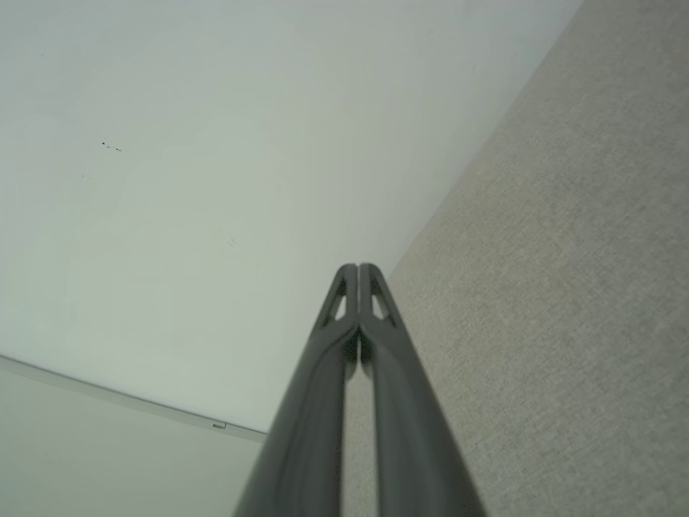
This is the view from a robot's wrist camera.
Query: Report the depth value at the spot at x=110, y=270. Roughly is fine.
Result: 0.76 m
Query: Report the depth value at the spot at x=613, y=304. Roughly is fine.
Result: 0.17 m
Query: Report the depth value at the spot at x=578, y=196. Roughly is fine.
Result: 0.22 m
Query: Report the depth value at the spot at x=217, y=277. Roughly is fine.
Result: 0.76 m
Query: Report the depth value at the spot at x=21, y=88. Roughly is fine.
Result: 0.58 m
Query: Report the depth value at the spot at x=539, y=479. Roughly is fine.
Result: 0.18 m
